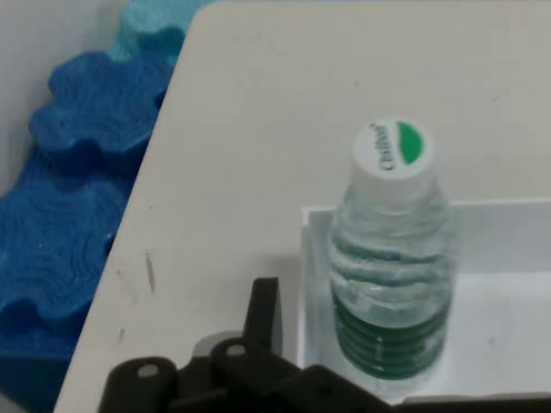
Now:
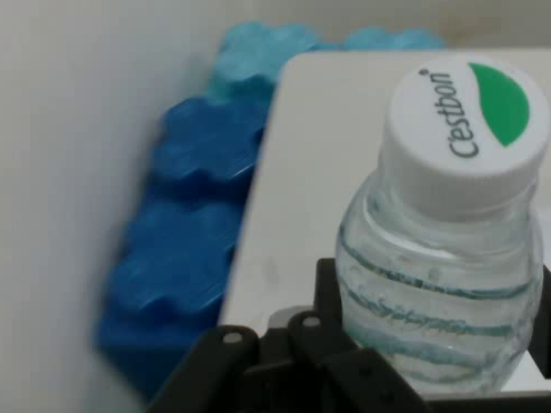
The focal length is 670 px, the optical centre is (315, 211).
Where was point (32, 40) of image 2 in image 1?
out of view
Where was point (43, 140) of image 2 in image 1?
out of view
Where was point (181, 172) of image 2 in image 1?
[63, 143]
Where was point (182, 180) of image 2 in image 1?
[64, 152]
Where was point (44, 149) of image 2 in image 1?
out of view
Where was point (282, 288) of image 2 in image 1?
[161, 291]
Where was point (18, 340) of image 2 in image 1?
out of view
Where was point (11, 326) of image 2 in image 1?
out of view
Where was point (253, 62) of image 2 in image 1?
[168, 12]
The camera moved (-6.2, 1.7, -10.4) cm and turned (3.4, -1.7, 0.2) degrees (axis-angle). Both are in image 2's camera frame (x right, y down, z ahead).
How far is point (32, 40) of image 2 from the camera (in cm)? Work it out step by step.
Same point in image 1: out of view, so can't triangulate
Depth ≈ 55.0 cm
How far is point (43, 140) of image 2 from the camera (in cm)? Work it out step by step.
Same point in image 1: out of view, so can't triangulate
Depth ≈ 56.9 cm
